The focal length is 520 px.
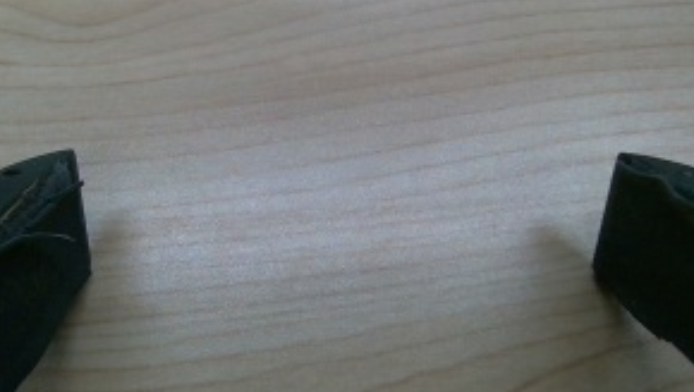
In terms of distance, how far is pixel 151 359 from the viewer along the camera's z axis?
0.095 metres

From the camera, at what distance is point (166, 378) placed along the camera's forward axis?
94 millimetres

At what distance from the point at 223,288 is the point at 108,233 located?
27mm

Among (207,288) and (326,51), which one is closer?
(207,288)

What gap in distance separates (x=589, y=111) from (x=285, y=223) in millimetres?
72

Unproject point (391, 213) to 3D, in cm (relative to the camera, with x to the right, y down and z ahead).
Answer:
(0.9, 0.4, 10.9)

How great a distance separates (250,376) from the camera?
3.78 inches

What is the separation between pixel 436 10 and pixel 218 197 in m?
0.069

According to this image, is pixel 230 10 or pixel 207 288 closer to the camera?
pixel 207 288

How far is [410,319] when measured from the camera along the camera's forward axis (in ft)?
0.335

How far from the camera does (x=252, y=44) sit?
0.120 meters

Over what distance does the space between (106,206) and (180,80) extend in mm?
33

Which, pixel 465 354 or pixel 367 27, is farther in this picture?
pixel 367 27

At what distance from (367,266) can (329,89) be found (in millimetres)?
41

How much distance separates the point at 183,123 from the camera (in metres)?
0.111

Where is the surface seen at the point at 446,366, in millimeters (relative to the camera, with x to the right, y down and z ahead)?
(18, 31, 100)

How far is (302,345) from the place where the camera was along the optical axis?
0.099 m

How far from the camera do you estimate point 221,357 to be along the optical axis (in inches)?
3.79

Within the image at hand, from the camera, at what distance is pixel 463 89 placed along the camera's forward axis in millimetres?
120

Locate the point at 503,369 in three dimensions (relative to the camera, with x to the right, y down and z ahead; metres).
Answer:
(0.028, 0.032, 0.101)

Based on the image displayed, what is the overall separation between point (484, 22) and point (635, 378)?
0.081 meters
